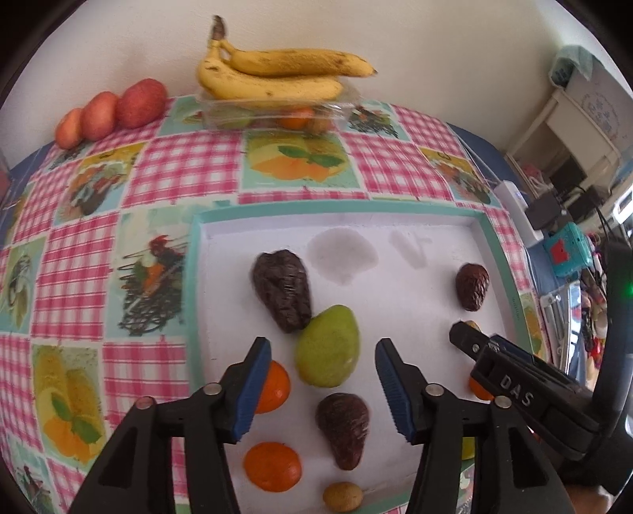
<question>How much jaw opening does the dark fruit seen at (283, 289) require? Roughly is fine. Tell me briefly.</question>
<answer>3 centimeters, roughly.</answer>
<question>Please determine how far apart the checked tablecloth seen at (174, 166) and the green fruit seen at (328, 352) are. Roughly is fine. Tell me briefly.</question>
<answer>Looks like 23 centimeters.</answer>
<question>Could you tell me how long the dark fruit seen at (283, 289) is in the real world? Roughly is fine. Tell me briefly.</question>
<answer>Roughly 5 centimeters at its longest.</answer>
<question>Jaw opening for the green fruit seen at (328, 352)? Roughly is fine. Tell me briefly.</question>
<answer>roughly 4 centimeters</answer>
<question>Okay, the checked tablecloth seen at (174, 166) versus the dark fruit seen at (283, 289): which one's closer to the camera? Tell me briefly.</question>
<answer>The dark fruit is in front.</answer>
